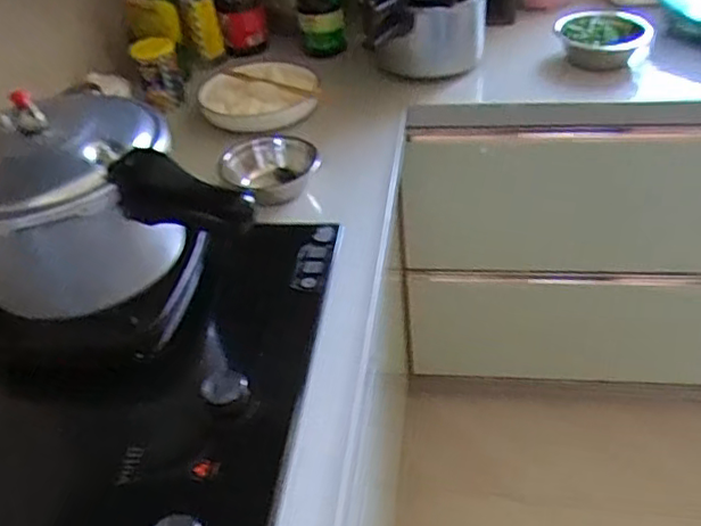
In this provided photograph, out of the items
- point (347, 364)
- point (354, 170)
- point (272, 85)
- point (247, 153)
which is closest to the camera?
point (247, 153)

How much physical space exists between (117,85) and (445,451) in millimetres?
1037

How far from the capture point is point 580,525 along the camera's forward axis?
145.8 cm

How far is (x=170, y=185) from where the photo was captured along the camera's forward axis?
638 mm

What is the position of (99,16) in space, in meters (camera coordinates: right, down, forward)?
(-0.458, -0.452, 1.232)

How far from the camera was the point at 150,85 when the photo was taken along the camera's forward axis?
3.991 feet

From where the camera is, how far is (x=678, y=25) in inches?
47.75

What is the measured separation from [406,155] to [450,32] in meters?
0.240

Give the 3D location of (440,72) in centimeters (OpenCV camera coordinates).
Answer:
(17.1, -36.1, 123.9)

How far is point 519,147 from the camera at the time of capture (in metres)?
1.224

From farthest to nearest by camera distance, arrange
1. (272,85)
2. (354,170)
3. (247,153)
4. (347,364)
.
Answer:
(347,364) > (354,170) > (272,85) > (247,153)

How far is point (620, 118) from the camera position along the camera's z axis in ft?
3.724

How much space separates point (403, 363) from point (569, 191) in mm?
561

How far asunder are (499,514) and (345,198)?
2.553ft

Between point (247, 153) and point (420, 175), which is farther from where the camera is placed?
point (420, 175)

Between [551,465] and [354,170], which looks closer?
[354,170]

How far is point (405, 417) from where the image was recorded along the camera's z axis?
155.3 cm

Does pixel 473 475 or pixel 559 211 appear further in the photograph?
pixel 473 475

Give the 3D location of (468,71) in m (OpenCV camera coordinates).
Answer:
(0.226, -0.367, 1.251)

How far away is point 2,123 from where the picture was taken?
71.9cm

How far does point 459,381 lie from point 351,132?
2.257 feet

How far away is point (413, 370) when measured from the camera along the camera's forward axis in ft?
5.274

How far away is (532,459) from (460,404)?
0.203 metres
